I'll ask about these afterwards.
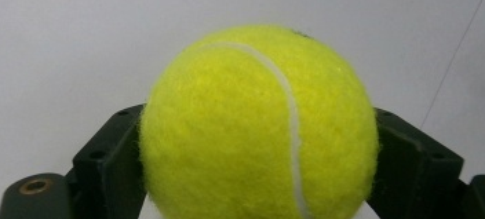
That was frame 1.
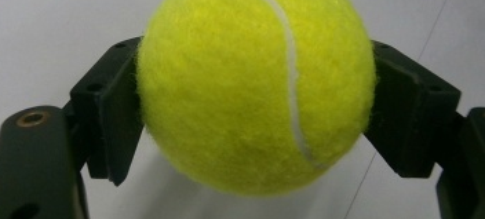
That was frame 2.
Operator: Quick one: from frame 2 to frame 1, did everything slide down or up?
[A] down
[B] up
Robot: A
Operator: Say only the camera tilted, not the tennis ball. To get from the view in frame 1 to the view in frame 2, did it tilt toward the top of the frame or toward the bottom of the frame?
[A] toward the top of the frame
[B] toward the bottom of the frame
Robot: B
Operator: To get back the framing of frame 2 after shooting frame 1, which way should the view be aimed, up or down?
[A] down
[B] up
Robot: A
